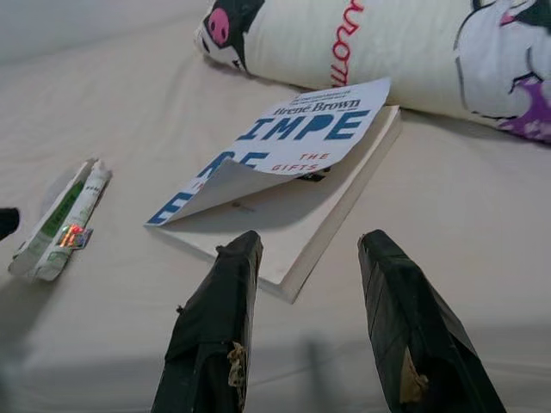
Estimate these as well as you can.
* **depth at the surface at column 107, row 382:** 225 mm.
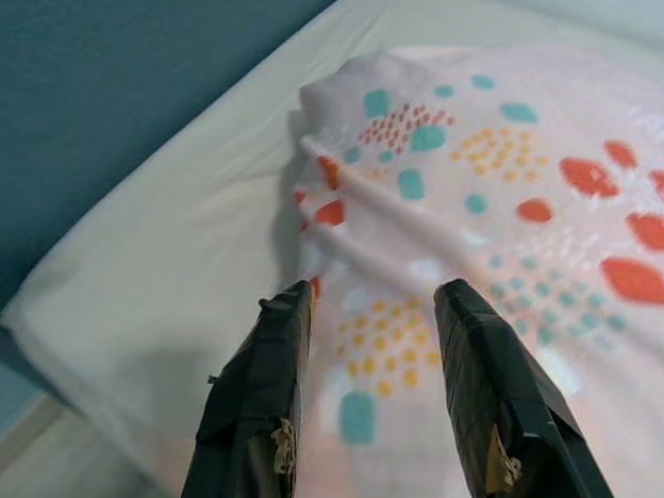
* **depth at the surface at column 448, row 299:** 99 mm.
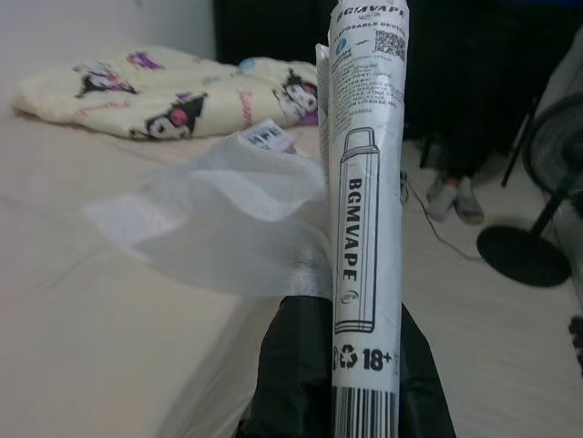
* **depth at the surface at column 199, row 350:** 562 mm.
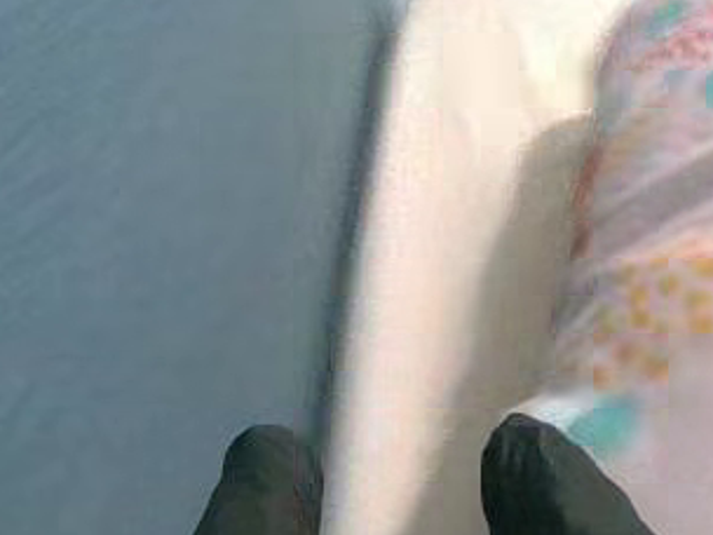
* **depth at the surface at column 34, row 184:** 197 mm.
